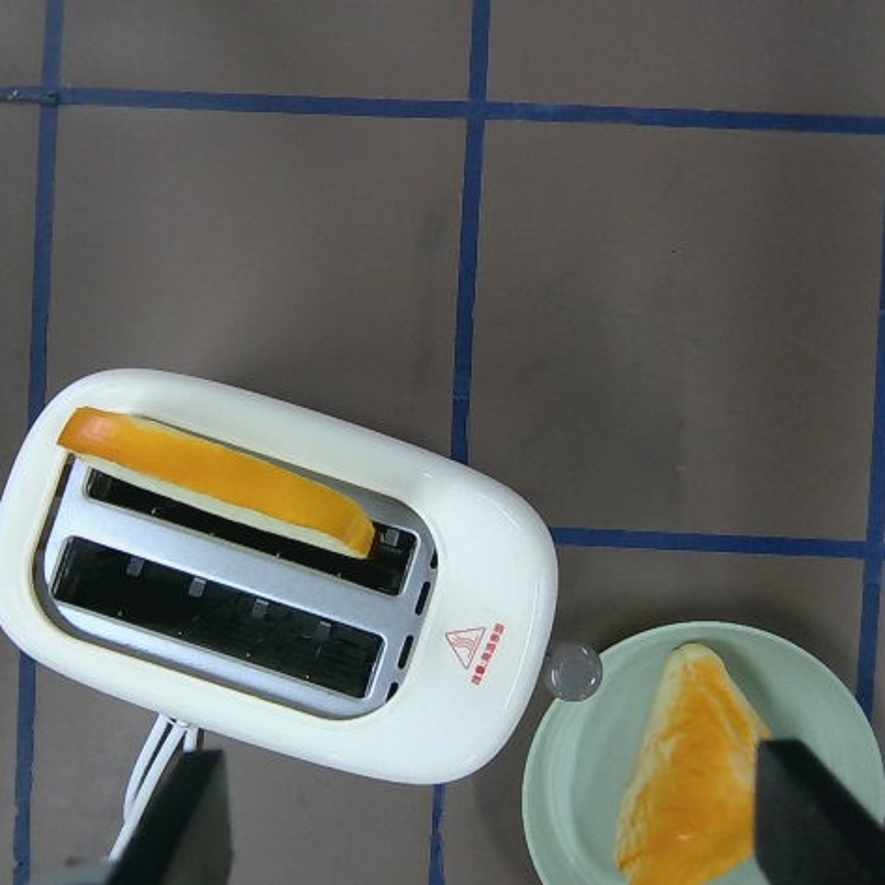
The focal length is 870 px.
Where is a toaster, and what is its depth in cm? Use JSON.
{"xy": [390, 665], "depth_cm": 34.0}
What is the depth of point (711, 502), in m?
0.498
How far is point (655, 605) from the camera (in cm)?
50.1
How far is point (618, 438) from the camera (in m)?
0.498
